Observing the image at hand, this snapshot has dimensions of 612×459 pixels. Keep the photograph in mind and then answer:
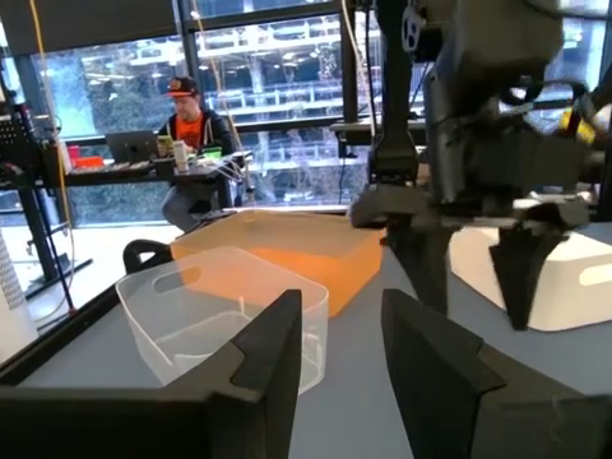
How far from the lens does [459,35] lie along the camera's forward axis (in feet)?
0.83

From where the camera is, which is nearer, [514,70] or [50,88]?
[514,70]

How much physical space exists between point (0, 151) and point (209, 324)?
2338mm

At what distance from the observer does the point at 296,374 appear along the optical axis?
0.09 meters

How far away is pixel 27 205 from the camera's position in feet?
8.46

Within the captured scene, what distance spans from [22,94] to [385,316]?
4.38 m

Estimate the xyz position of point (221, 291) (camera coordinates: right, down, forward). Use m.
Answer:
(-0.103, 0.075, 0.499)

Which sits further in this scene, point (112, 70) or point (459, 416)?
point (112, 70)

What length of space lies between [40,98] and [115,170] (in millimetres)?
2005

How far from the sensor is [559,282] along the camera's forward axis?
1.300ft

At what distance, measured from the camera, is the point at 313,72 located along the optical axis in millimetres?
3409

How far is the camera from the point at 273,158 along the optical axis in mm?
3556

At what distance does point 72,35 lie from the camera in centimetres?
344.7

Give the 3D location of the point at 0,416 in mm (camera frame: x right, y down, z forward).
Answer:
(-27, 16, 35)

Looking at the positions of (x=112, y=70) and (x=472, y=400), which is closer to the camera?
(x=472, y=400)

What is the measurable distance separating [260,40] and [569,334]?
3.48m

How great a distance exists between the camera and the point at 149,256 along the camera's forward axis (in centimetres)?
68.4
